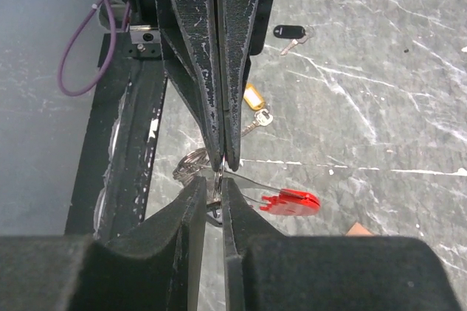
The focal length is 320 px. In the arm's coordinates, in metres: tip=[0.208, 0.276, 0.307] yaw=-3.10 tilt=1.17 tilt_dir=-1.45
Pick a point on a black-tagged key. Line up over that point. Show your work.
Black-tagged key: at (285, 32)
Going straight down, the gripper lands at: (259, 221)
Error right in the picture ≈ 0.048 m
Error up in the picture ≈ 0.287 m
Picture right, in the arm's axes = (cos(yaw), sin(yaw)) = (cos(-3.10), sin(-3.10)) = (-0.999, -0.042)
Picture up, in the arm's axes = (-sin(yaw), cos(yaw)) = (0.042, -0.999)
Move = error right × picture right + error up × picture up = 0.048 × (-0.999, -0.042) + 0.287 × (0.042, -0.999) = (-0.036, -0.289) m
New position = tip + move = (0.208, 0.276) + (-0.036, -0.289) = (0.172, -0.013) m
Length of the move = √((-0.036)² + (-0.289)²) = 0.291 m
Lined up to begin with (within 0.02 m)? 0.291 ≥ 0.02, so no
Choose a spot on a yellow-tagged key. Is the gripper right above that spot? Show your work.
Yellow-tagged key: at (252, 97)
Going straight down, the gripper lands at: (259, 221)
Error right in the picture ≈ -0.005 m
Error up in the picture ≈ 0.178 m
Picture right, in the arm's axes = (cos(yaw), sin(yaw)) = (cos(-3.10), sin(-3.10)) = (-0.999, -0.042)
Picture up, in the arm's axes = (-sin(yaw), cos(yaw)) = (0.042, -0.999)
Move = error right × picture right + error up × picture up = -0.005 × (-0.999, -0.042) + 0.178 × (0.042, -0.999) = (0.012, -0.178) m
New position = tip + move = (0.208, 0.276) + (0.012, -0.178) = (0.220, 0.098) m
Length of the move = √(0.012² + (-0.178)²) = 0.178 m
Lined up (within 0.02 m)? 0.178 ≥ 0.02, so no
